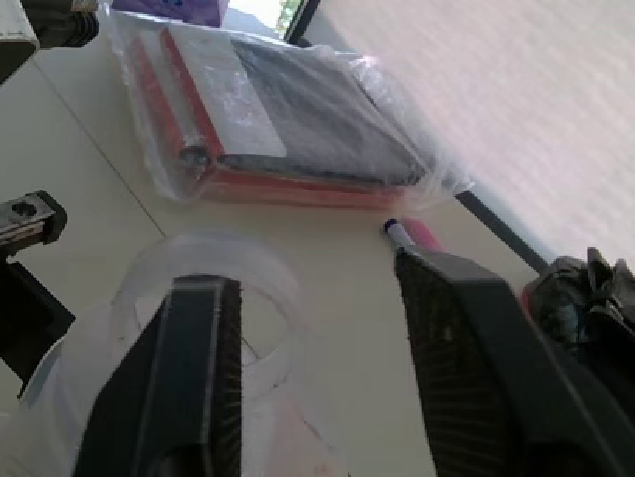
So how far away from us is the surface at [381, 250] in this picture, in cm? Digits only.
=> 55.5
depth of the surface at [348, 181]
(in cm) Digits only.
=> 51.6
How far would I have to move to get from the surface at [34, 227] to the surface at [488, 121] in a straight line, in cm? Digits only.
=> 76.2
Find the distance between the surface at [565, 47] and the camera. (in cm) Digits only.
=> 75.9
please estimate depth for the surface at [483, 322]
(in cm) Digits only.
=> 7.2
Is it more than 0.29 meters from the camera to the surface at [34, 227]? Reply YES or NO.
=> NO.
